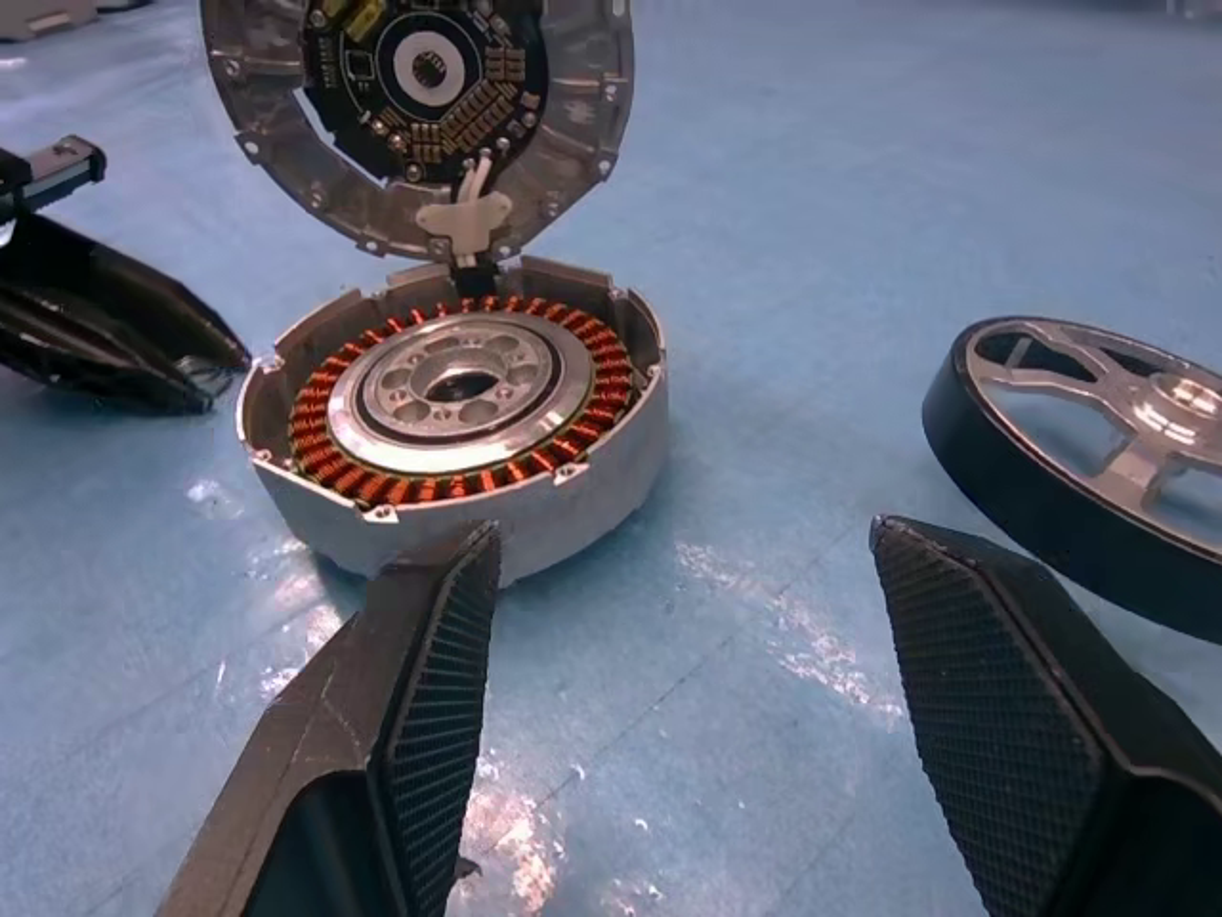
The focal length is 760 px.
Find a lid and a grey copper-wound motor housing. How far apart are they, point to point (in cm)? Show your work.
Lid: at (434, 128), depth ≈ 18.5 cm
Grey copper-wound motor housing: at (489, 386), depth ≈ 17.6 cm
Gap across the image ≈ 6.6 cm
Depth gap = 18.5 - 17.6 = 0.9 cm
Straight-line distance = √(gap across the image² + depth gap²) = √(6.6² + 0.9²) = 6.7 cm
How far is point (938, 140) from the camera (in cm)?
32.4
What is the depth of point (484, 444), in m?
0.159
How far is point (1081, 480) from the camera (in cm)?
12.5
